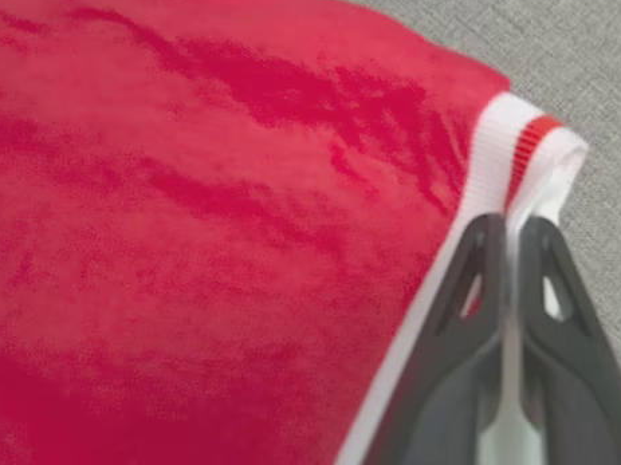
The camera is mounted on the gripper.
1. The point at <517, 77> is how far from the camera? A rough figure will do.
16 cm
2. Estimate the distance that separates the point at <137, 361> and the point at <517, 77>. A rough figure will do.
11 cm
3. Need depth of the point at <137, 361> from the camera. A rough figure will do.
15 cm
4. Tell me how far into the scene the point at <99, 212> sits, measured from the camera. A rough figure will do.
16 cm
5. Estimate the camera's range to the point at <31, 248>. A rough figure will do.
16 cm
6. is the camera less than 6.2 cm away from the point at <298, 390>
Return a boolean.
false
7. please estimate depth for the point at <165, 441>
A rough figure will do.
15 cm
